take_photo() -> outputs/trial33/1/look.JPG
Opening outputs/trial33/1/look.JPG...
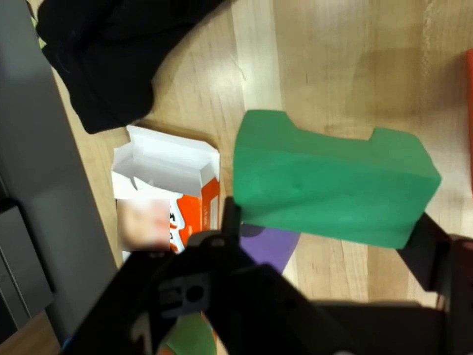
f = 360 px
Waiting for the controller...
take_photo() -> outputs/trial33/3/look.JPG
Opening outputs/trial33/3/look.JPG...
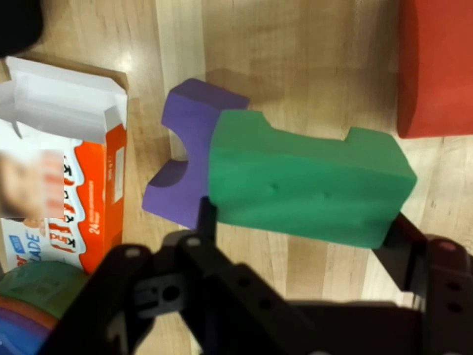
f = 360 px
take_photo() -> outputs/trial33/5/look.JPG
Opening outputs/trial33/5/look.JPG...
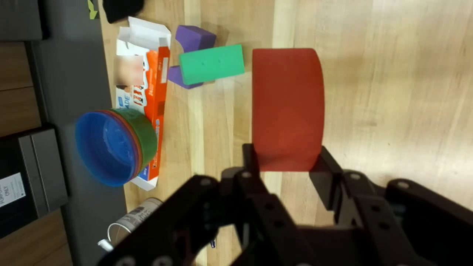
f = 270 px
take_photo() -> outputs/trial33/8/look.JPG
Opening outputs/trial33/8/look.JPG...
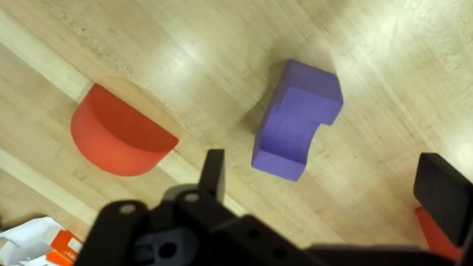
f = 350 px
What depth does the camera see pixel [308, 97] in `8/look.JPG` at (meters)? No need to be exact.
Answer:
0.21m
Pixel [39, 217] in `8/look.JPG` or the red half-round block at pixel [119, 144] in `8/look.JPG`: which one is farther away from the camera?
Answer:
pixel [39, 217] in `8/look.JPG`
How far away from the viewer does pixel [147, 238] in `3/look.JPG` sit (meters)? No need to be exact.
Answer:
0.27m
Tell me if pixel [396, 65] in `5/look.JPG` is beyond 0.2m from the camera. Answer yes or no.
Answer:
yes
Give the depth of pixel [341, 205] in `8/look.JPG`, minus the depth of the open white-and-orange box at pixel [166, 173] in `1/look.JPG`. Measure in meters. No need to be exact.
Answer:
0.04m
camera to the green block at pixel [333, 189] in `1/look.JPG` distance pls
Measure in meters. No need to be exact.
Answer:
0.13m
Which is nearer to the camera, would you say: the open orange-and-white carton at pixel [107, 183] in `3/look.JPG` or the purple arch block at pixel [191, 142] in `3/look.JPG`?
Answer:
the purple arch block
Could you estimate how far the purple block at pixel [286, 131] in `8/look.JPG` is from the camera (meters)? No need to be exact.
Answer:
0.24m
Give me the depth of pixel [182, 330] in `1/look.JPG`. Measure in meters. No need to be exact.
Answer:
0.28m
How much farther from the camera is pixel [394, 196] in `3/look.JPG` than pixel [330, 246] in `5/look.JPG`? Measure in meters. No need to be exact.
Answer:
0.05m
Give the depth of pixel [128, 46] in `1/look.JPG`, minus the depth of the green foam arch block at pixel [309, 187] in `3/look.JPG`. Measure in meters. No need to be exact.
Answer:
0.09m
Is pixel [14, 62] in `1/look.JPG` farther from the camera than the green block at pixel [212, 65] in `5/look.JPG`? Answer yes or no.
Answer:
yes
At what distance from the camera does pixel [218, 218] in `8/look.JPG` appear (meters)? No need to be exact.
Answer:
0.10m
